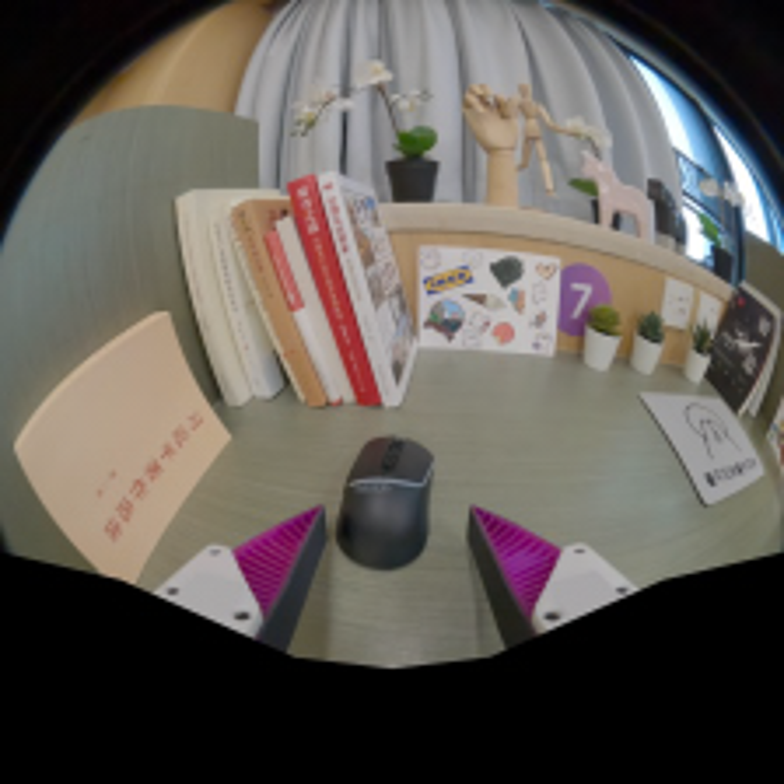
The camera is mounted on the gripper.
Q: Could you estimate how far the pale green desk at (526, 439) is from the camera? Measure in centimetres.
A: It's about 27.0 centimetres away.
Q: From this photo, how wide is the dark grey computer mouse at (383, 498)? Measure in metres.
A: About 0.060 metres across.
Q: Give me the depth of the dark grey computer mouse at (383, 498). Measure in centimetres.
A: About 18.2 centimetres from the camera.
